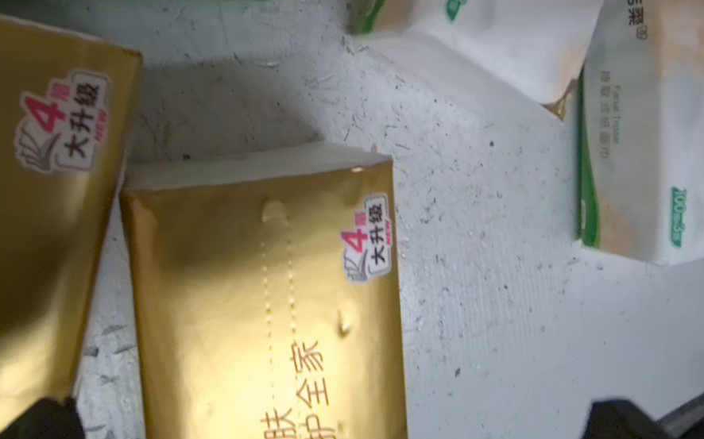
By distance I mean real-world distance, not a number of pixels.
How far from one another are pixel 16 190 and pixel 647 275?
33.7 centimetres

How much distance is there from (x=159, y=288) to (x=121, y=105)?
0.05 metres

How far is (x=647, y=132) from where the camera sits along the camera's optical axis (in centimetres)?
25.9

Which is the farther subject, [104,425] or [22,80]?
[104,425]

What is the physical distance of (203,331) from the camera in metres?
0.16

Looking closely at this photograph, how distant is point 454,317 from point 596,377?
0.11 meters

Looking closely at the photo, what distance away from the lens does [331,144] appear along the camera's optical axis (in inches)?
8.90

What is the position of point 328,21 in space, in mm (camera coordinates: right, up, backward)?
(-11, 83, -227)

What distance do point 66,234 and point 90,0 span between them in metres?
0.10

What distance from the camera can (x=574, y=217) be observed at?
307 millimetres

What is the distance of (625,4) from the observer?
0.26 m

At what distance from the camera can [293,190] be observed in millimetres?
158

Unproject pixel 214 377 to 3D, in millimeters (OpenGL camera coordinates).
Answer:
(-39, -41, -160)

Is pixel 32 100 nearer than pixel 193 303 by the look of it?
Yes

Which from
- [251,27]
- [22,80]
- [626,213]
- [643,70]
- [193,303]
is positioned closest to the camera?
[22,80]

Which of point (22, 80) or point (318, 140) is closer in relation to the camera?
point (22, 80)

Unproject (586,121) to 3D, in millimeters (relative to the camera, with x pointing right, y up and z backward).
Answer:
(126, 51, -288)

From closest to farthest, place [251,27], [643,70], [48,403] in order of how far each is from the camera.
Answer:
[48,403]
[251,27]
[643,70]

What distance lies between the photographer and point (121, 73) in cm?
13.4

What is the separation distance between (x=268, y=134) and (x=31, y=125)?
0.358ft

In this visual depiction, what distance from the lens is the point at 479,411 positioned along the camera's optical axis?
29.7 centimetres

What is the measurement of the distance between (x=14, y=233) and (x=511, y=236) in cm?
23.2

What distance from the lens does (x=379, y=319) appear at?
6.94 inches
